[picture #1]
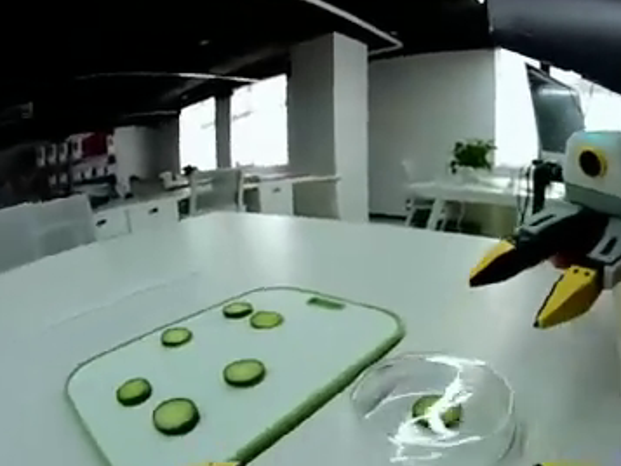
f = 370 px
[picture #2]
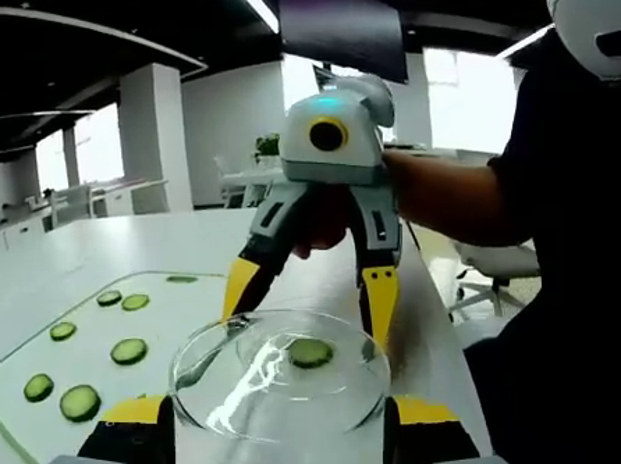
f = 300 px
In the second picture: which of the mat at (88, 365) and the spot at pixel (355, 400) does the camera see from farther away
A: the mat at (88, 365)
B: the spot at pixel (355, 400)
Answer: A
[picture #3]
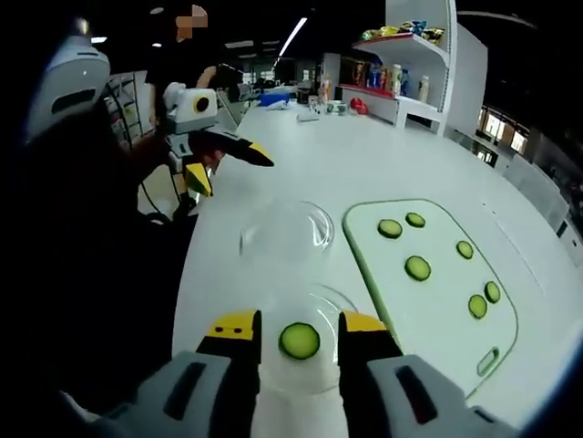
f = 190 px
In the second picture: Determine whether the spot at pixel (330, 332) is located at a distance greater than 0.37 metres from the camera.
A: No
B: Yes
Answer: A
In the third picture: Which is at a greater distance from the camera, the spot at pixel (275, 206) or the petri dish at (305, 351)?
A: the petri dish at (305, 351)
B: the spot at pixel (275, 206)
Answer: B
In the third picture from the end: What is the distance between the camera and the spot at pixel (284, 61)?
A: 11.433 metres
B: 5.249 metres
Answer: B
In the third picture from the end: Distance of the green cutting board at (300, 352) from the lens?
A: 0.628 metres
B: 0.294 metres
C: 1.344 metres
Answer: B
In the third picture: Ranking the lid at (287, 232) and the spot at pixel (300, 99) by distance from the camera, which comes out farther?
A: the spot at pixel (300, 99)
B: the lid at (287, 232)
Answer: A
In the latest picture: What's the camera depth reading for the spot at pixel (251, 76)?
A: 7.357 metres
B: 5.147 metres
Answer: B
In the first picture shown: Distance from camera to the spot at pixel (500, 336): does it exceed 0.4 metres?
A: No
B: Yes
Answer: A
